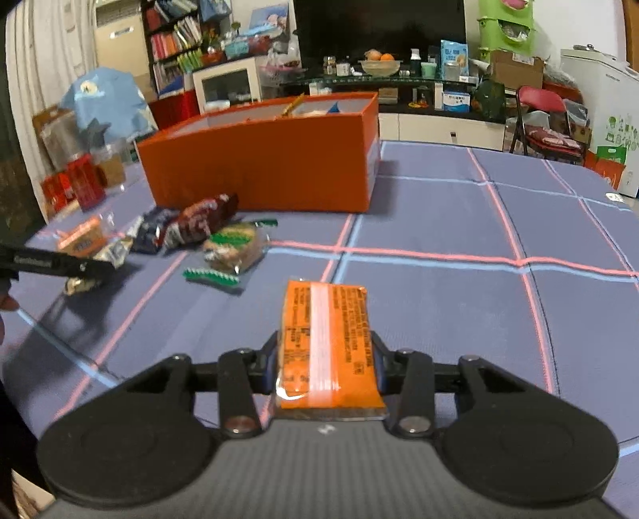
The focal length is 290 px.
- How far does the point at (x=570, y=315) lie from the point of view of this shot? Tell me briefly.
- Estimated at 6.6 in.
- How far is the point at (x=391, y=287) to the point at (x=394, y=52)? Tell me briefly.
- My estimate is 66.5 in.
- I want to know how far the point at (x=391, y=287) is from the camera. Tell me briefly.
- The depth is 8.4 in.
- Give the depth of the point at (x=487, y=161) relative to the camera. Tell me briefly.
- Somewhere near 15.9 in.
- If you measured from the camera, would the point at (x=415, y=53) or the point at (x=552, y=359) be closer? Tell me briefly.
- The point at (x=552, y=359) is in front.
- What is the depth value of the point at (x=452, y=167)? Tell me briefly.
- Looks like 15.2 in.
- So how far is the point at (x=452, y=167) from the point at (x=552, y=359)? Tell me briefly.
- The distance is about 12.4 in.
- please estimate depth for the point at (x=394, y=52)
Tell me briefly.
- About 52.7 in from the camera.
